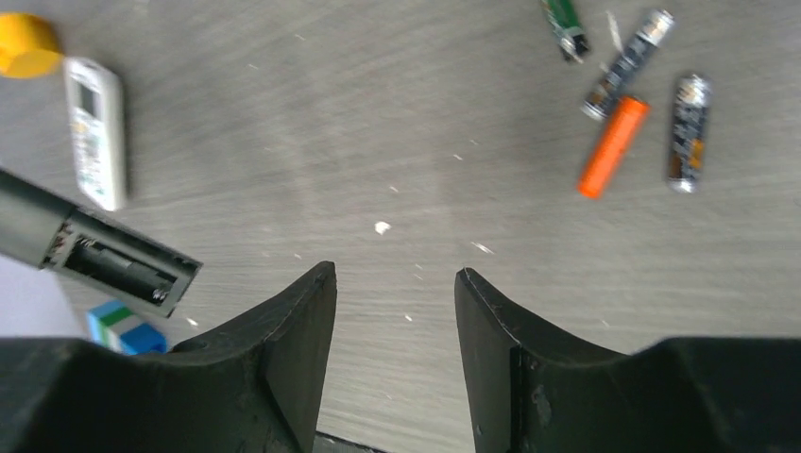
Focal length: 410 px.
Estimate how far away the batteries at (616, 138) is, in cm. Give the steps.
Physical size ≈ 4.3 cm
Opposite edges: (587, 196), (637, 99)
Apparent size = √((637 − 587)² + (196 − 99)²) = 109 px
Depth = focal length × physical size / apparent size = 410 × 4.3 / 109 = 16.2 cm
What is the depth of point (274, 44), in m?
0.245
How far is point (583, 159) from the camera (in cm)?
18.2
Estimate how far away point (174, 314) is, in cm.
43.1
